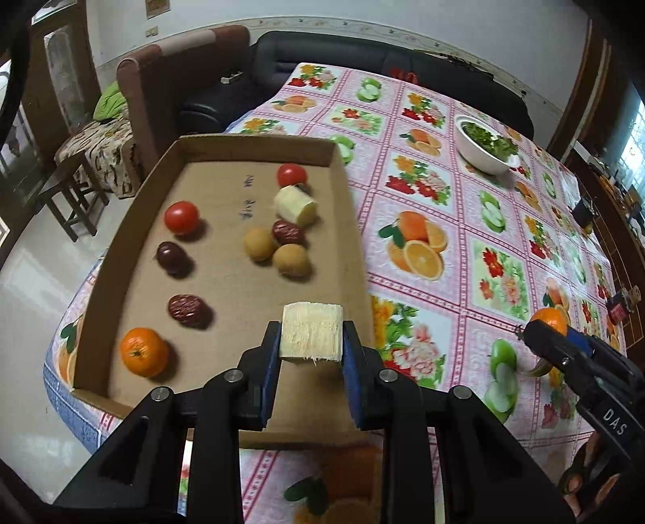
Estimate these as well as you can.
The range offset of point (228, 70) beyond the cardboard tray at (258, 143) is 88.4 cm.
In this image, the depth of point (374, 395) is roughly 7.2 cm.
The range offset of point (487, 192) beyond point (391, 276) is 9.2 cm.
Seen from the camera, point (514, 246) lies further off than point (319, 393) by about 10.0 cm.
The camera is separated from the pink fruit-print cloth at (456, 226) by 26.7 cm.
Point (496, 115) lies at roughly 96.1 cm from the camera.
